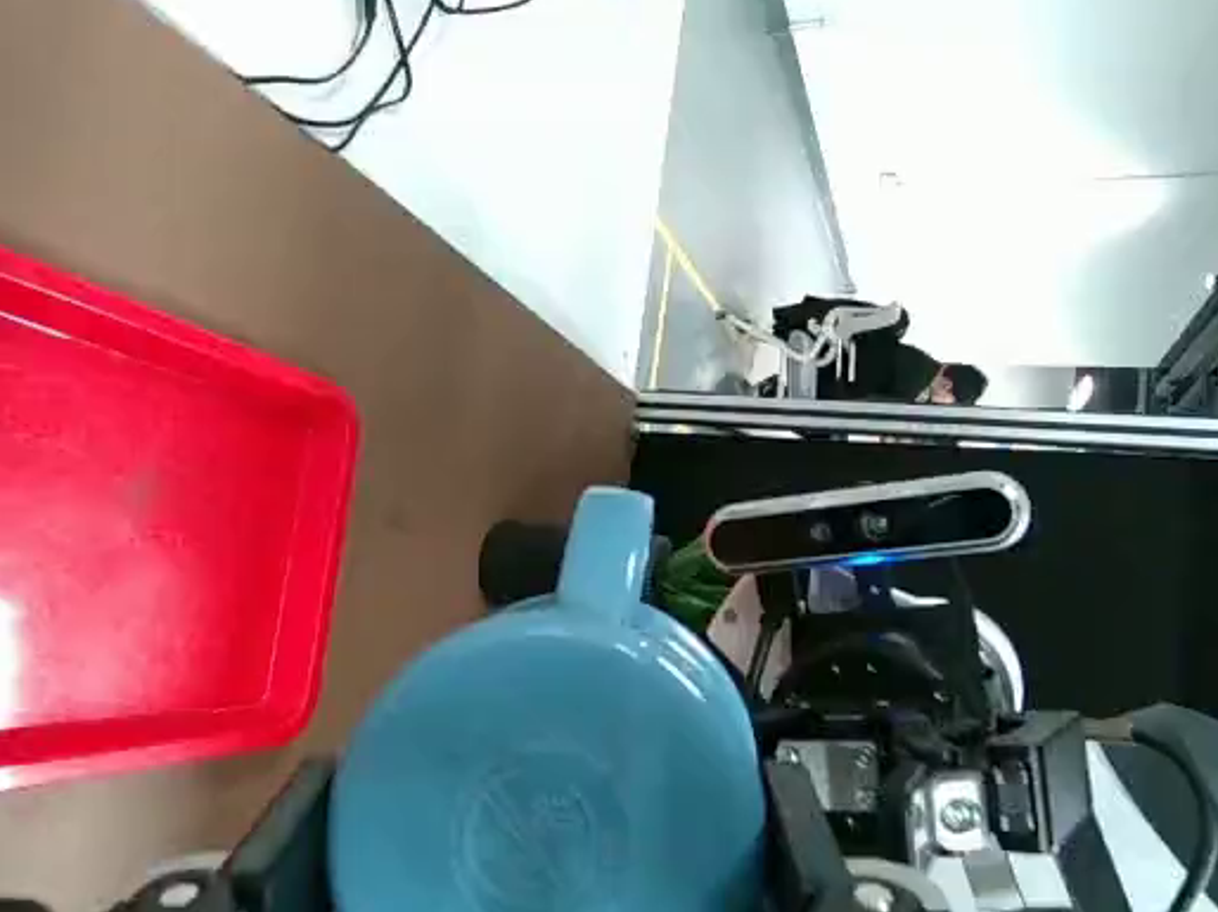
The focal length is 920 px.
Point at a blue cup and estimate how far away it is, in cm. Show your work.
Location: (546, 825)
Opposite edges: (334, 901), (745, 711)
Span in pixels = sqrt((745 - 334)**2 + (901 - 711)**2) = 453 px
Real span ~ 6.4 cm
Distance from the camera = focal length * real span / span in pixels = 920 * 6.4 / 453 = 13.0 cm
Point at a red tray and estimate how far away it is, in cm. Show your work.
Location: (98, 562)
Opposite edges: (61, 777), (137, 307)
Span in pixels = sqrt((137 - 61)**2 + (777 - 307)**2) = 476 px
Real span ~ 25.7 cm
Distance from the camera = focal length * real span / span in pixels = 920 * 25.7 / 476 = 49.7 cm
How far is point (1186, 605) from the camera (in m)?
1.099
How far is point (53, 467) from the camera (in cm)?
50.1
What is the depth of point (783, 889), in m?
0.125
